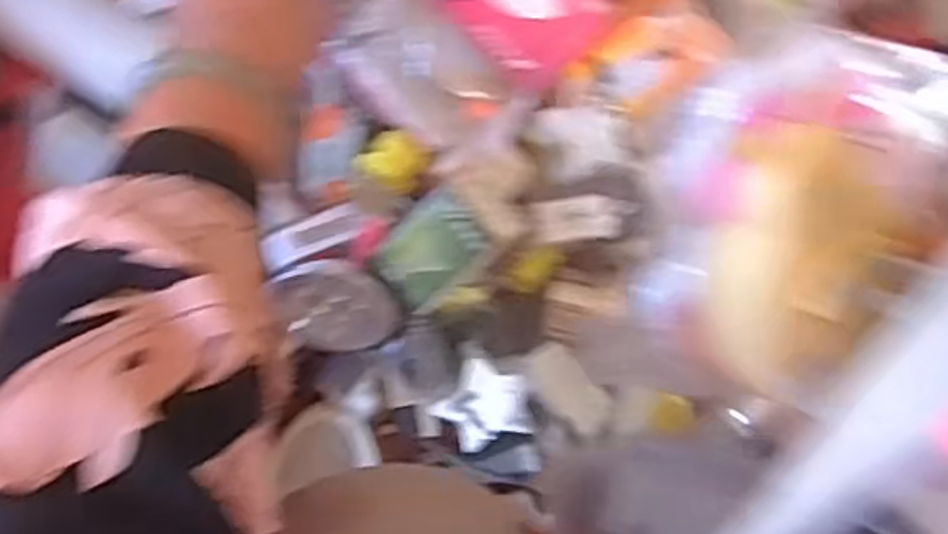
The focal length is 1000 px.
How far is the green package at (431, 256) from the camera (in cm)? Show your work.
Opposite edges: (387, 283), (473, 209)
Real size ≈ 7.3 cm
Size in pixels = √((473 − 387)² + (283 − 209)²) = 113 px
Distance = focal length × real size ÷ size in pixels = 1000 × 7.3 ÷ 113 = 64.6 cm
